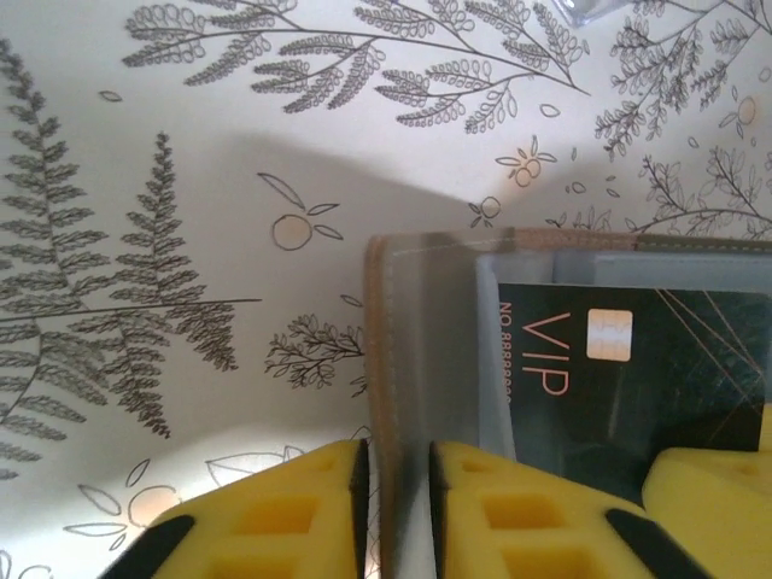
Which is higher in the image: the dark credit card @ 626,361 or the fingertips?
the dark credit card @ 626,361

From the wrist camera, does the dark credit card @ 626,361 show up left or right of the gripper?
right

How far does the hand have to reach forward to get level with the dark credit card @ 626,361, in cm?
1.4

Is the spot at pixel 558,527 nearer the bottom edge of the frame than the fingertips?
yes

